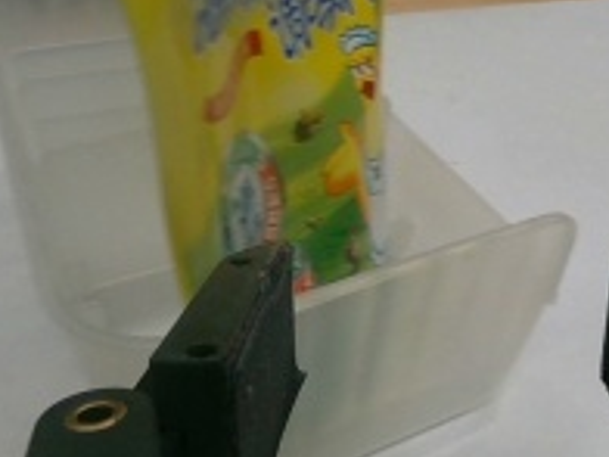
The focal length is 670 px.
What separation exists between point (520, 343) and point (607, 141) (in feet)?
0.720

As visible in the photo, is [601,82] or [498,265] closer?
[498,265]

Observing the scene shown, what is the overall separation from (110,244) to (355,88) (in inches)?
4.66

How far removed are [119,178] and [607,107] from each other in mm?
304

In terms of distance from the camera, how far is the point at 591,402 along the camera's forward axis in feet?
0.755

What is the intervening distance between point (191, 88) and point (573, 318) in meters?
0.182

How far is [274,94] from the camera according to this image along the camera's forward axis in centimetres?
17.8

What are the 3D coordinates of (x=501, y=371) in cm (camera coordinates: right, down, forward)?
(6.4, 4.6, 21.0)

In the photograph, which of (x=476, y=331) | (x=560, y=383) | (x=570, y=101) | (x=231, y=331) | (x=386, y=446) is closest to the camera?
(x=231, y=331)

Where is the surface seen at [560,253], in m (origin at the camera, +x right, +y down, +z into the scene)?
(0.069, 0.007, 0.172)

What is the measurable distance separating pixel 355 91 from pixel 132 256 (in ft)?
0.390

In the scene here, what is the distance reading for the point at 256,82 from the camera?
0.173 meters

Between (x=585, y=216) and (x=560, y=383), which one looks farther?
(x=585, y=216)

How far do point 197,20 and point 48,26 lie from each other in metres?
0.175

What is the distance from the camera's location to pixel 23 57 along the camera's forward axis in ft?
0.901

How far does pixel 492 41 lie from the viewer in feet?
1.525

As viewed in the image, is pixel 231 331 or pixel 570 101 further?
pixel 570 101

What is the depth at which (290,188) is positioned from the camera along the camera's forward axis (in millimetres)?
190

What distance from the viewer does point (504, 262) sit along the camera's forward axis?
0.539 feet

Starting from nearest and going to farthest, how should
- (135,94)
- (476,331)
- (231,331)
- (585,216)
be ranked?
(231,331) → (476,331) → (135,94) → (585,216)

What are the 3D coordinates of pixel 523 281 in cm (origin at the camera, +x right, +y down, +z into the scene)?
(5.9, 1.4, 17.4)

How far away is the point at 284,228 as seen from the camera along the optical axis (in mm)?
191

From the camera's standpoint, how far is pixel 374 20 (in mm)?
182
